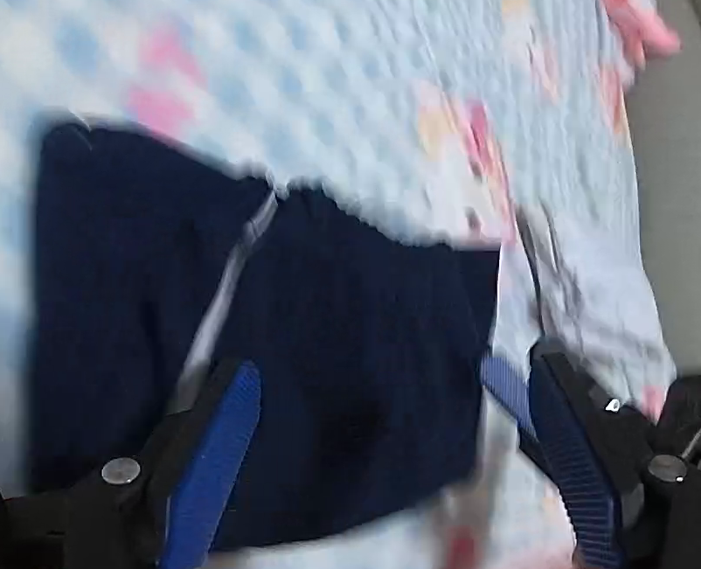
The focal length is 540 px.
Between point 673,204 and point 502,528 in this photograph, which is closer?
point 502,528

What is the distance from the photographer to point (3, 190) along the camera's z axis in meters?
0.11

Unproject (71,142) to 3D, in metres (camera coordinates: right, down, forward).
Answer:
(-0.071, -0.034, 0.120)

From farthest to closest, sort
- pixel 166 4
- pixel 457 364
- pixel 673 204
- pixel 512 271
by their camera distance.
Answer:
pixel 673 204, pixel 512 271, pixel 457 364, pixel 166 4

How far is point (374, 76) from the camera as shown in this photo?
27.9 cm

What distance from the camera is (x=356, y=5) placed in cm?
26.6

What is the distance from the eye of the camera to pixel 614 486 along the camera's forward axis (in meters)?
0.07

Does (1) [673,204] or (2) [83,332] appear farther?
(1) [673,204]

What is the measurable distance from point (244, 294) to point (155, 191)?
4.4 centimetres

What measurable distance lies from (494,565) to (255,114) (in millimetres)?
337

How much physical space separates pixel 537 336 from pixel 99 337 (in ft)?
1.42

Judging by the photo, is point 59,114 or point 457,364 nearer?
point 59,114

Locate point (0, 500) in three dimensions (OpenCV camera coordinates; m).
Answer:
(-0.058, 0.037, 0.070)

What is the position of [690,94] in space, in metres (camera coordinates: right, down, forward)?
(0.710, -0.381, 0.912)

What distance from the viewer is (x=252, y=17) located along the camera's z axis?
7.52 inches

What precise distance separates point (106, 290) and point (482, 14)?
51.5 cm

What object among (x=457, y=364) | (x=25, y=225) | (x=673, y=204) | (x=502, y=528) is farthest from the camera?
(x=673, y=204)

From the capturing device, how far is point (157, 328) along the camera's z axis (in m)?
0.14

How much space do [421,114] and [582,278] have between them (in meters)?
0.24

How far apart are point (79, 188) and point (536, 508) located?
1.411ft

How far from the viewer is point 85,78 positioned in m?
0.13

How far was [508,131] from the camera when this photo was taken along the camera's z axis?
53.4 cm

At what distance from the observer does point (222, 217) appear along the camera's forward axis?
6.29 inches
